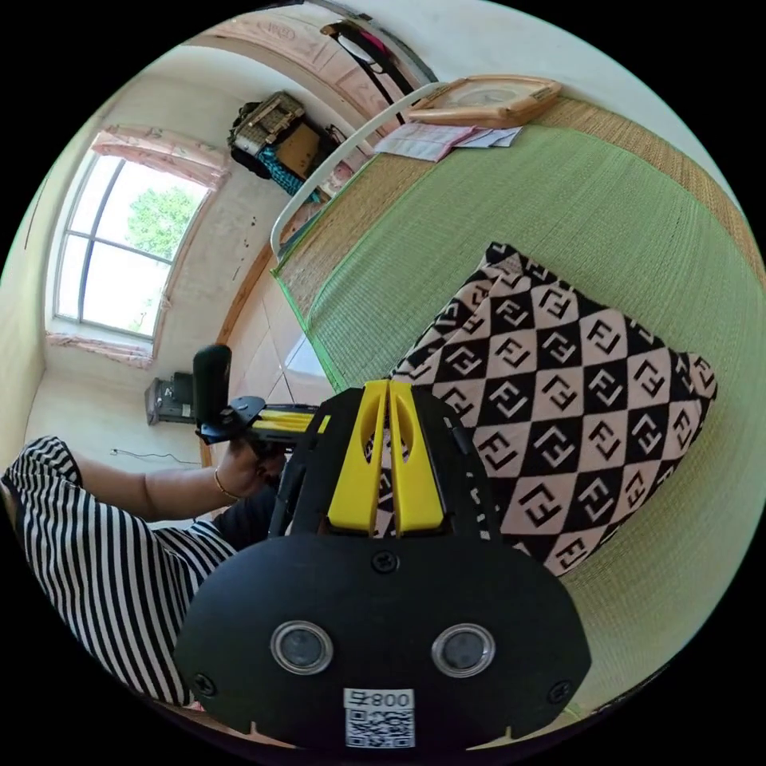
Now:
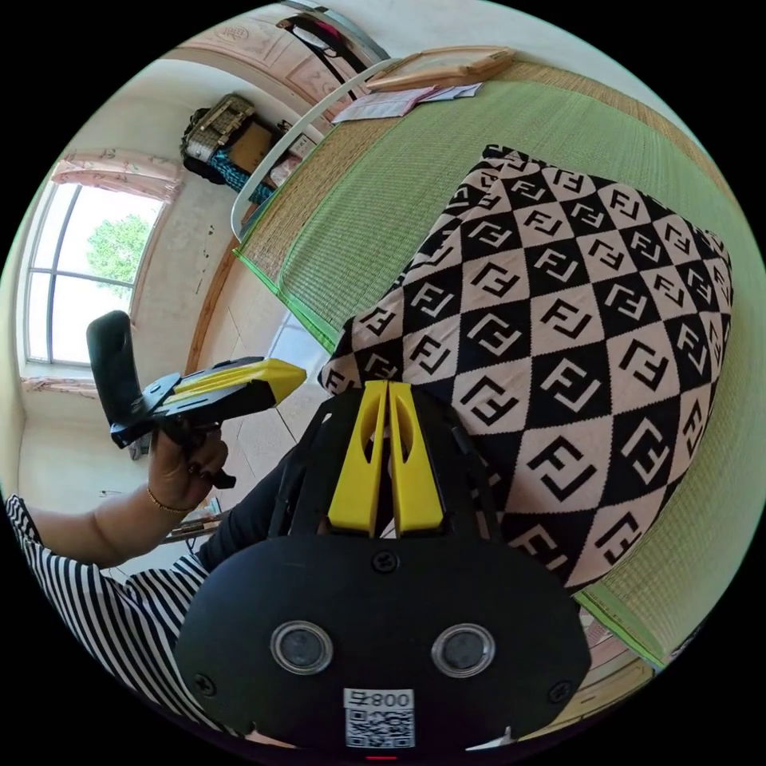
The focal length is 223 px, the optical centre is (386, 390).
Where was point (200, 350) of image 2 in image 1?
[230, 332]
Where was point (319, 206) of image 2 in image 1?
[349, 250]
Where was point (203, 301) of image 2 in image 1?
[238, 288]
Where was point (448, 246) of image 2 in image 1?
[426, 362]
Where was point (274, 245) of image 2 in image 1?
[307, 279]
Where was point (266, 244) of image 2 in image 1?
[301, 275]
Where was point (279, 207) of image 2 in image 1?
[315, 237]
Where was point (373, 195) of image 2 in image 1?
[395, 258]
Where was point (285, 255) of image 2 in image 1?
[315, 292]
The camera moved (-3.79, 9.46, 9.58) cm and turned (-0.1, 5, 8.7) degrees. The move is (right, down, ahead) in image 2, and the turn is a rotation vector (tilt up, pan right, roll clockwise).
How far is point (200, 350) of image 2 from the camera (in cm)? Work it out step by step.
Same point in image 1: (230, 332)
Lens distortion: too large to triangulate
Estimated depth ≈ 247.9 cm
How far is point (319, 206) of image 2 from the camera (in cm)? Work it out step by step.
Same point in image 1: (349, 250)
Lens distortion: too large to triangulate
Estimated depth ≈ 42.8 cm
